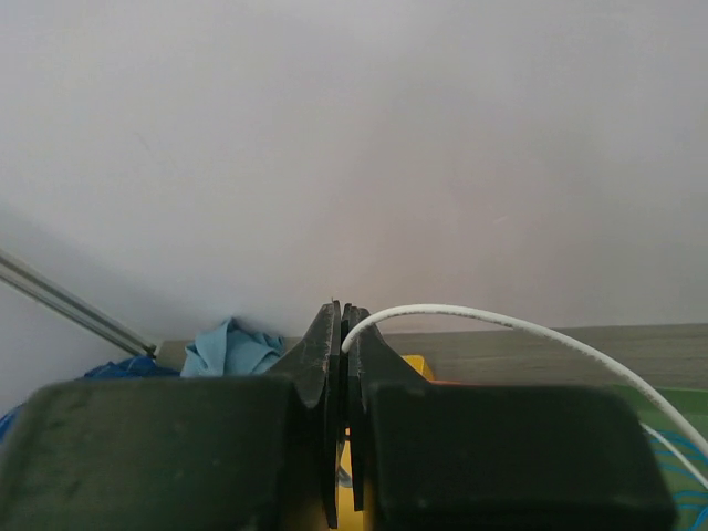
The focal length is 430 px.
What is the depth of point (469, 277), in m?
0.471
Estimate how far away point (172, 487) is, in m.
0.029
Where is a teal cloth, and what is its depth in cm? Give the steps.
Position in the image: (225, 351)
Opposite edges: (186, 348), (282, 345)
Size in the image = √((282 - 186)² + (348 - 345)²) = 96 px
Physical size ≈ 13.6 cm
Distance from the camera = focal length · physical size / size in the image = 430 · 13.6 / 96 = 60.9 cm
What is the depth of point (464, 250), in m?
0.434
